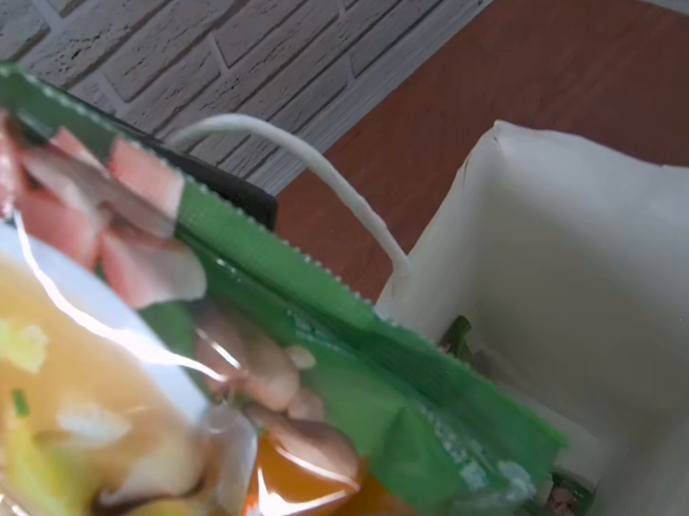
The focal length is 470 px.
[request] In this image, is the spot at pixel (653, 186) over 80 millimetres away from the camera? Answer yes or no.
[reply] yes
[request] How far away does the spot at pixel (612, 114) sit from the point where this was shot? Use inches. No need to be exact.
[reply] 21 inches
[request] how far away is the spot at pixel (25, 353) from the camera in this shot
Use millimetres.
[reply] 66 millimetres
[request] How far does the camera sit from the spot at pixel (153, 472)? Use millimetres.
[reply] 72 millimetres
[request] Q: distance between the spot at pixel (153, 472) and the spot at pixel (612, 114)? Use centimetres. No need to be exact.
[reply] 58 centimetres
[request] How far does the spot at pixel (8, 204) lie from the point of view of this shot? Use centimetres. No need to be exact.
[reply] 6 centimetres
